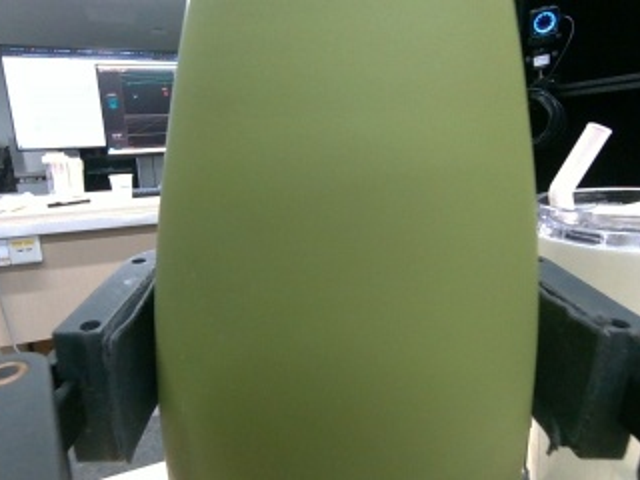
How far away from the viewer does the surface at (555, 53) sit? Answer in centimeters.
120.3
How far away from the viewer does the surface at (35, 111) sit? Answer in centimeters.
359.2
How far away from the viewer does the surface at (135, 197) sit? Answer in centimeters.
149.8
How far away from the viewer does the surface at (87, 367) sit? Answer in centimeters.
6.6
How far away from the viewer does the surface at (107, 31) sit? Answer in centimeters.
407.0
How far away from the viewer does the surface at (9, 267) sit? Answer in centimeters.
126.2
